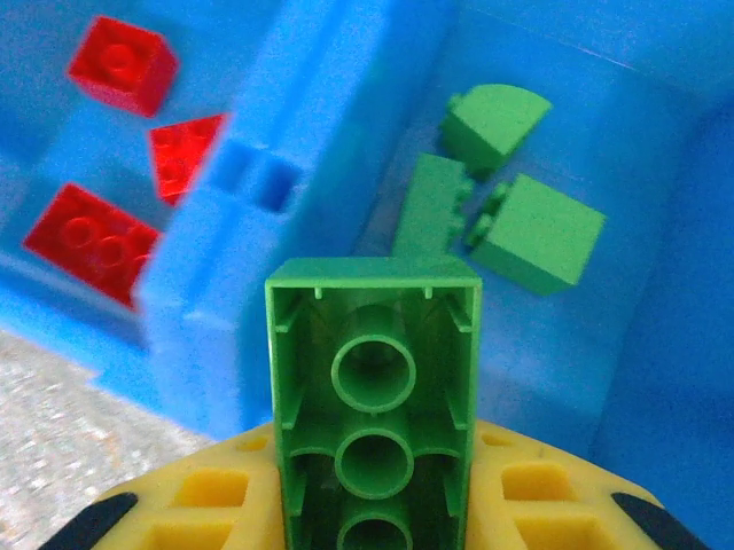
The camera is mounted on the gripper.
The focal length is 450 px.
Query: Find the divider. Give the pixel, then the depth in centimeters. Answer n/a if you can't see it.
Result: (247, 206), 9.2 cm
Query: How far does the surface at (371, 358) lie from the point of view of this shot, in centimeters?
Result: Approximately 8.4 cm.
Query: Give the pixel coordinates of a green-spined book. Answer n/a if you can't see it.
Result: n/a
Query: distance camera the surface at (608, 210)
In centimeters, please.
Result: Maybe 20.7 cm.
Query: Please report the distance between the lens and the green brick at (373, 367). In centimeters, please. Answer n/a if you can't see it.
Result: That's 8.3 cm.
